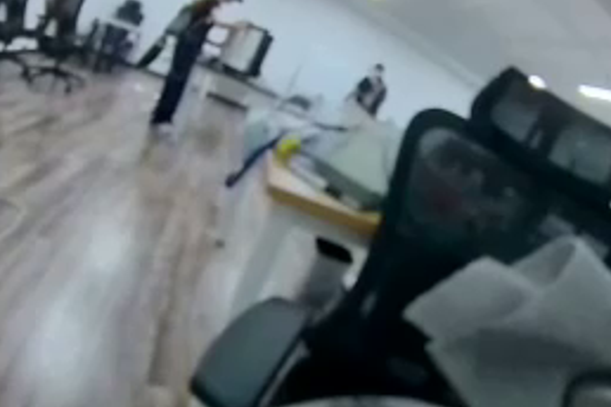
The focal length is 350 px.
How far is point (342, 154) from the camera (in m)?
0.87
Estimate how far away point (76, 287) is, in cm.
107.6
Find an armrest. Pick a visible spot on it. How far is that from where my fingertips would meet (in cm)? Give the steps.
Where the fingertips would meet: at (375, 390), depth ≈ 11.0 cm
Armrest: at (245, 358), depth ≈ 38.0 cm
Forward = object depth − fingertip depth = 38.0 − 11.0 = 27.0 cm
Right of the fingertips ≈ -12.8 cm
Down from the fingertips ≈ 9.6 cm
Distance = √(forward² + right² + down²) = √(27.0² + (-12.8)² + 9.6²) = 31.4 cm
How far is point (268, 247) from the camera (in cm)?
67.1
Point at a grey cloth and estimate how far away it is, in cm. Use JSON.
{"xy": [550, 320], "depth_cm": 11.9}
